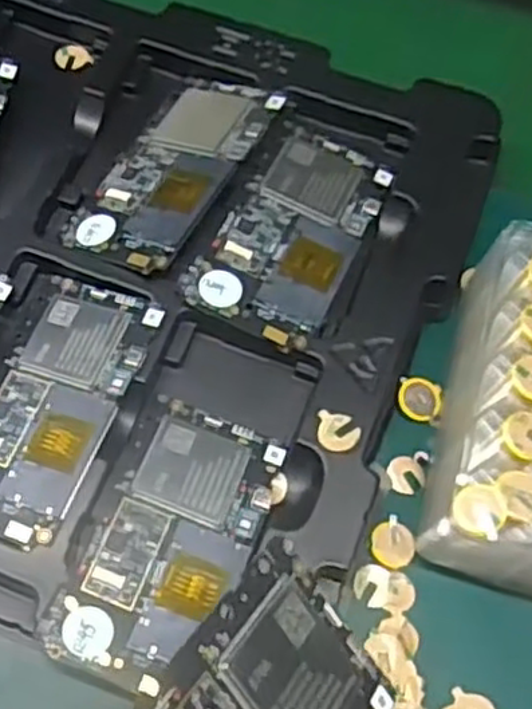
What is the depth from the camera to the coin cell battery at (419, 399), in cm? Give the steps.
Edges: (419, 376), (419, 423)
Real size across the view ≈ 2.2 cm
Size in pixels = 423 − 376 = 47 px
Focal length ≈ 840 px
Distance = focal length × real size ÷ size in pixels = 840 × 2.2 ÷ 47 = 39.3 cm
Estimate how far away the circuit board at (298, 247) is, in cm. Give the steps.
Edges: (324, 132), (232, 318)
Real size across the view ≈ 10.1 cm
Size in pixels = √((324 − 232)² + (318 − 132)²) = 208 px
Distance = focal length × real size ÷ size in pixels = 840 × 10.1 ÷ 208 = 40.8 cm
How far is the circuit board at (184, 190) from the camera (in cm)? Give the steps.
Edges: (234, 85), (109, 258)
Real size across the view ≈ 10.8 cm
Size in pixels = √((234 − 109)² + (258 − 85)²) = 213 px
Distance = focal length × real size ÷ size in pixels = 840 × 10.8 ÷ 213 = 42.6 cm
